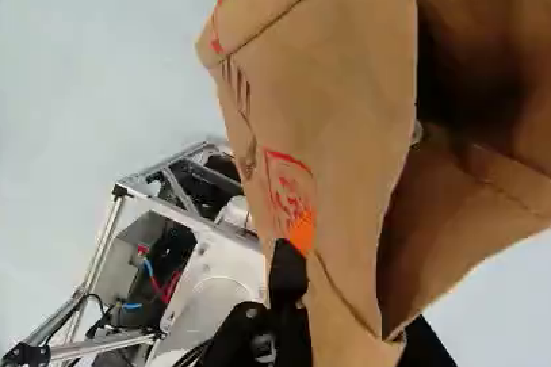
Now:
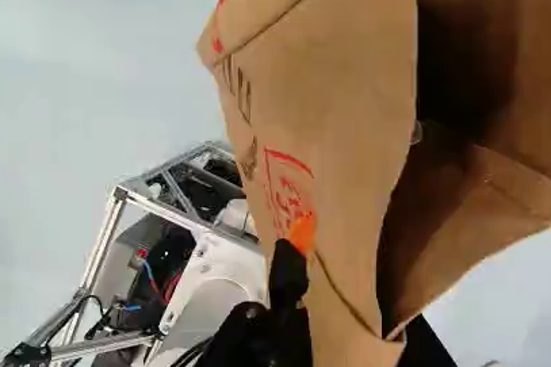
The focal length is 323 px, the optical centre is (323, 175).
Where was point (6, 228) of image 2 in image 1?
[2, 128]
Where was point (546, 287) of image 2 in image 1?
out of view
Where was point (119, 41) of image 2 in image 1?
[206, 2]
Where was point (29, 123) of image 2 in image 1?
[75, 38]
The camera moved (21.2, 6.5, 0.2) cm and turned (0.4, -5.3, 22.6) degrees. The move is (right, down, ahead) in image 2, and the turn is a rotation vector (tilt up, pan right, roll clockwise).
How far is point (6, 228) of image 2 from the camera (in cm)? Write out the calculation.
Match in image 1: (2, 128)
Lens distortion: too large to triangulate
Depth by eye ≈ 121.5 cm
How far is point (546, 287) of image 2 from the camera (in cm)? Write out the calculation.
Match in image 1: out of view, so can't triangulate
Depth by eye ≈ 134.5 cm
